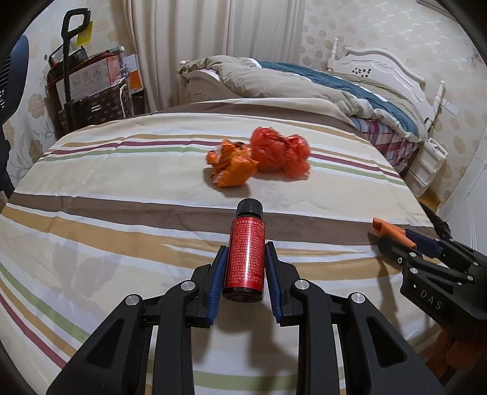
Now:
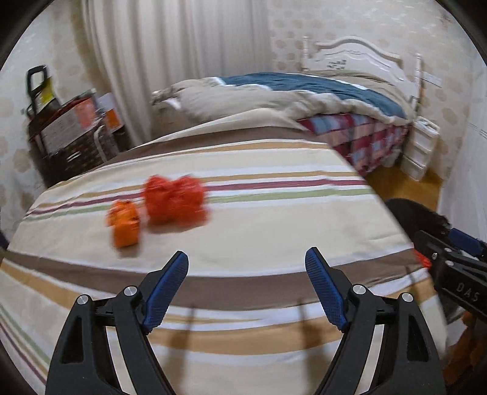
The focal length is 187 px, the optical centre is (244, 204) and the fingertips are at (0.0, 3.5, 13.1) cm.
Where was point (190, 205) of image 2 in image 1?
[300, 160]
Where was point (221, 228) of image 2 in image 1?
[321, 184]
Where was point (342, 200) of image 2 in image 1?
[391, 185]
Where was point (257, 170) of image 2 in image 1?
[331, 148]
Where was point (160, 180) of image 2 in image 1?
[274, 133]
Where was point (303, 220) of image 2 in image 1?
[373, 191]
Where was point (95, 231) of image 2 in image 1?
[174, 170]
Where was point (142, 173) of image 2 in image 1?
[219, 126]
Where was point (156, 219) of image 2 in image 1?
[266, 166]
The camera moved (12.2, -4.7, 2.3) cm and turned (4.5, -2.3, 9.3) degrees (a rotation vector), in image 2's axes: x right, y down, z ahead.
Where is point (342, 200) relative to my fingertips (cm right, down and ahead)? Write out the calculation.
Match in image 1: (391, 185)
Lens distortion: too large to triangulate
Depth by eye ≈ 20.0 cm
Right of the camera ≈ 11.6 cm
Down from the camera ≈ -0.4 cm
Offset = (right, down, depth) - fingertips = (11.6, -0.4, 20.0) - (0.0, 3.5, 13.1) = (11.6, -3.9, 6.9) cm
Between the fingers? no
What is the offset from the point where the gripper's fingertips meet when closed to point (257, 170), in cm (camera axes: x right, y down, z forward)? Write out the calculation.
Match in image 1: (331, 148)
Lens distortion: too large to triangulate
Depth by eye ≈ 25.7 cm
Right of the camera ≈ 1.9 cm
Down from the camera ≈ -4.8 cm
Offset = (right, down, depth) - fingertips = (1.9, -4.8, 25.7) - (0.0, 3.5, 13.1) = (1.9, -8.3, 12.6) cm
Between the fingers? no
